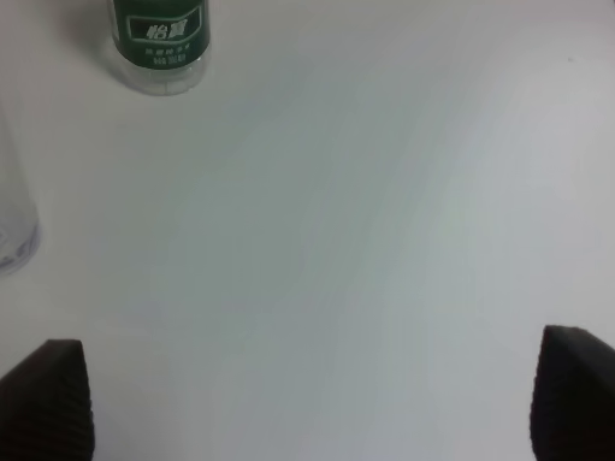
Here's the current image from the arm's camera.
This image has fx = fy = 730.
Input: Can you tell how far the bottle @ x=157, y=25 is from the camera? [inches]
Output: 16.0 inches
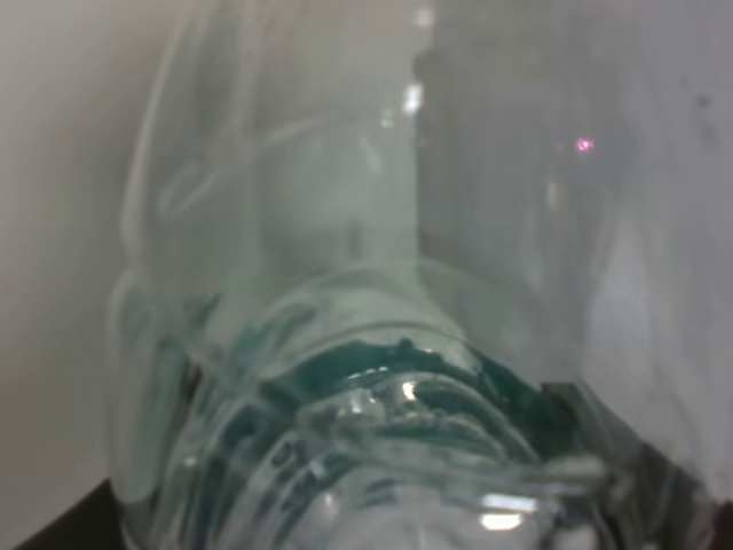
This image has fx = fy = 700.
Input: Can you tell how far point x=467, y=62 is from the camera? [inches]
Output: 11.5 inches
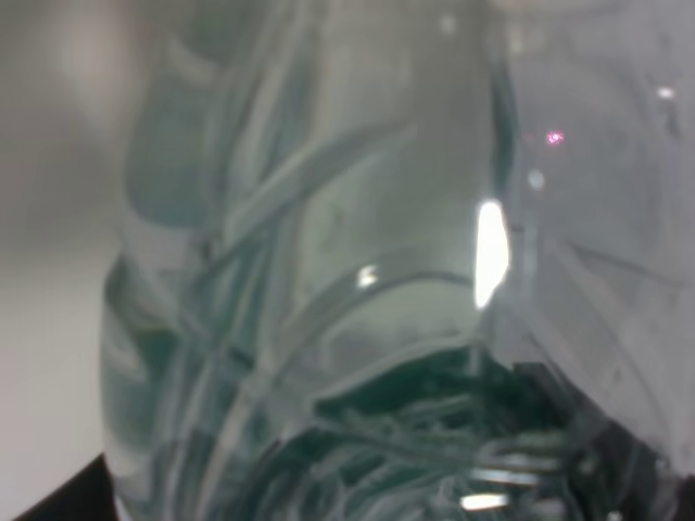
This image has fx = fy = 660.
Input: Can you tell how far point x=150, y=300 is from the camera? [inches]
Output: 8.2 inches
